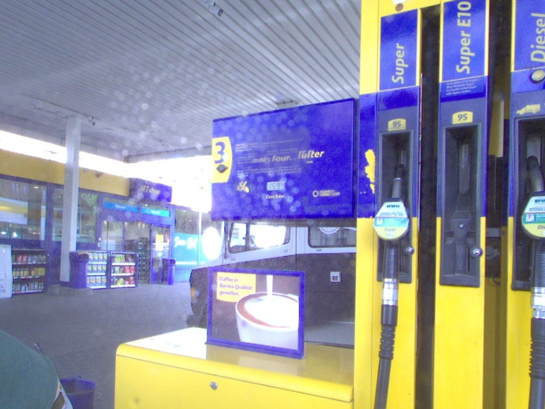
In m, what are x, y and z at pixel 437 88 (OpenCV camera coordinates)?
(0.40, -0.27, 1.23)

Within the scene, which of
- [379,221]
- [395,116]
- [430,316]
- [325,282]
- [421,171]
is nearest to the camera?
[395,116]

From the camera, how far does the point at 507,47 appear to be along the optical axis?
1.17 m

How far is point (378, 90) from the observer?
1.25 metres

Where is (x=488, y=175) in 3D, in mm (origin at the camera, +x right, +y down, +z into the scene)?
(582, -70, 1359)

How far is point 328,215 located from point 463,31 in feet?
1.92

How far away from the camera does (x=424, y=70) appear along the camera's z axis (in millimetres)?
1435

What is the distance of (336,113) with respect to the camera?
1.31m

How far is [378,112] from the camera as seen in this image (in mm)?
1246

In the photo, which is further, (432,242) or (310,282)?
(310,282)

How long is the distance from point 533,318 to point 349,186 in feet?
13.5

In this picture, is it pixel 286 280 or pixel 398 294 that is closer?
pixel 398 294

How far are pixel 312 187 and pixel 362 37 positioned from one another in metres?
0.38

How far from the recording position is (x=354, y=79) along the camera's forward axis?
124 centimetres

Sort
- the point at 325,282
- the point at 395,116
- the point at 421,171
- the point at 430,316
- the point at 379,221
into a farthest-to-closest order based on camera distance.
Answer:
1. the point at 325,282
2. the point at 430,316
3. the point at 421,171
4. the point at 379,221
5. the point at 395,116

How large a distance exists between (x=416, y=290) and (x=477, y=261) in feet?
13.1

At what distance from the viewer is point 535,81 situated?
4.32ft

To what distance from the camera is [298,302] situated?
567 cm

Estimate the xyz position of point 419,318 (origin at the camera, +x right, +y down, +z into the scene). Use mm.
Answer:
(1535, 1155, 5029)

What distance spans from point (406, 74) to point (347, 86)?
14 centimetres

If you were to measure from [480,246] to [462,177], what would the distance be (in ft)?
0.80

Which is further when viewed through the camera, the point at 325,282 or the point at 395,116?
the point at 325,282

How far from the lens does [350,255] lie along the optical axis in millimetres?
1450
